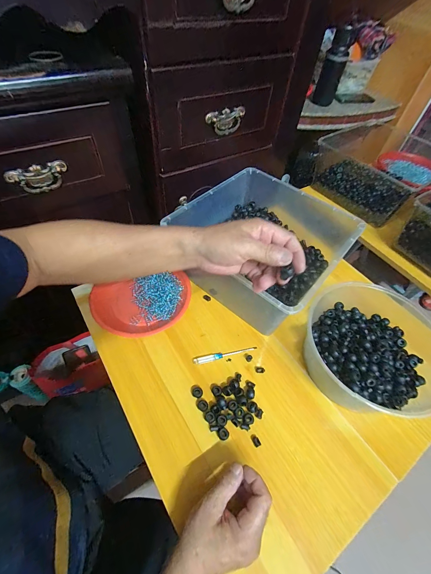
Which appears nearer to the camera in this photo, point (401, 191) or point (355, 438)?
point (355, 438)

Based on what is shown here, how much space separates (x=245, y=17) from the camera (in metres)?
0.419

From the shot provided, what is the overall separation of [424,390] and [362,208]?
541mm

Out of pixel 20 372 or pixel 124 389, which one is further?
pixel 20 372

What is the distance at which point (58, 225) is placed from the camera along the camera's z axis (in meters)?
0.342

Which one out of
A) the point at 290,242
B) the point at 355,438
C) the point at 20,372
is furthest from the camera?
the point at 20,372

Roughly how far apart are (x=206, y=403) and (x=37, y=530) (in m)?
0.250

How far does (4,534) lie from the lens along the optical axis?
0.859 feet

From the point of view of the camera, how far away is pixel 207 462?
39.8 cm

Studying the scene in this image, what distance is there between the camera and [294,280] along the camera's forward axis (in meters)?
0.571

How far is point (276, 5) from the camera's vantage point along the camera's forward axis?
0.433 m

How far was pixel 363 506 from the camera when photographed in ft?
1.232

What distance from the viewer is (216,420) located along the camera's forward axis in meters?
0.426

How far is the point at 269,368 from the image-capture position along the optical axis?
0.492 m

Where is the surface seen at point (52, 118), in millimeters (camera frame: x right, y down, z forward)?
(-251, -260, 403)

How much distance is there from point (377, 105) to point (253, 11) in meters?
1.153

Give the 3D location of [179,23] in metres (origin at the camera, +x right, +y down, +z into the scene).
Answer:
(-0.053, -0.389, 0.386)

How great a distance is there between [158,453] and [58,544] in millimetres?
147

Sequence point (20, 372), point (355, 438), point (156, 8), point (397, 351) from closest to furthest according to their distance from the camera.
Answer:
point (156, 8) < point (355, 438) < point (397, 351) < point (20, 372)

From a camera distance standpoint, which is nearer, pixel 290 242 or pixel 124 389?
pixel 290 242

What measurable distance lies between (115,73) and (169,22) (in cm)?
10.5

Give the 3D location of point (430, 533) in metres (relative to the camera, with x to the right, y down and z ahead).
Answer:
(0.781, 0.895, 0.950)

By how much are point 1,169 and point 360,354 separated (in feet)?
2.166
